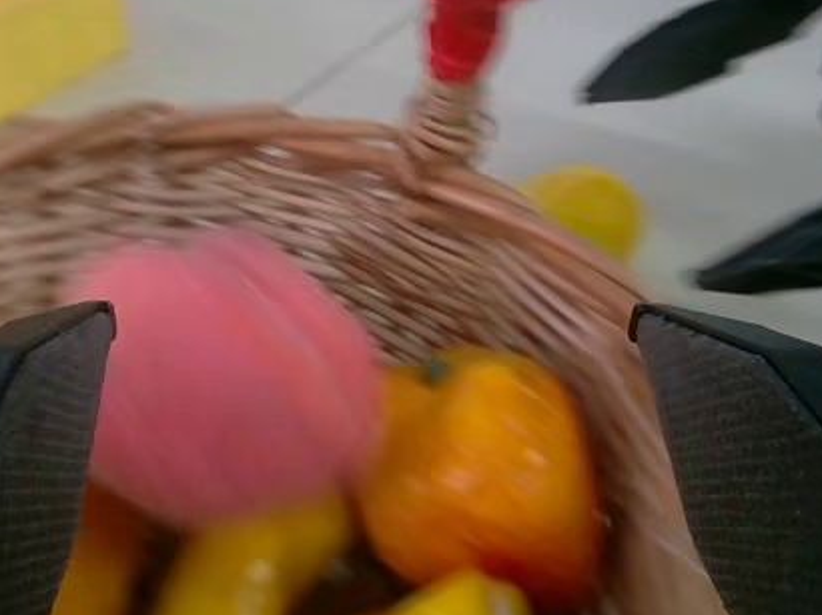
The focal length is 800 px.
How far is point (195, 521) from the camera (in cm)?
17.4
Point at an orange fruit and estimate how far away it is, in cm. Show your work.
Location: (490, 473)
Endpoints: (376, 452), (597, 493)
Size in pixels = sqrt((597 - 376)**2 + (493 - 452)**2) = 225 px
Real size ~ 4.6 cm
Distance = focal length * real size / size in pixels = 800 * 4.6 / 225 = 16.4 cm
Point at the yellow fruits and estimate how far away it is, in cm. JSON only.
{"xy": [231, 613], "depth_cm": 16.0}
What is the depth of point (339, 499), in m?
0.180
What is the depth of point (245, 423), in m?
0.163
